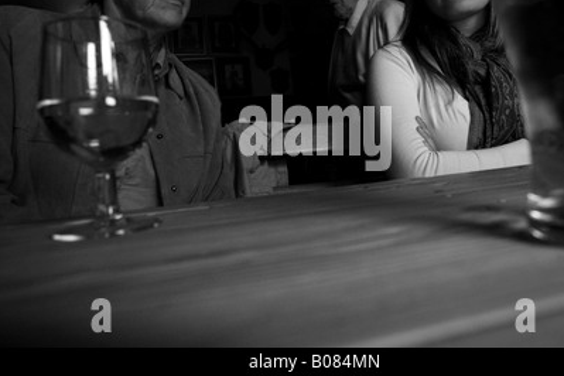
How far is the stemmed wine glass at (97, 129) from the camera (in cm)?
35.8
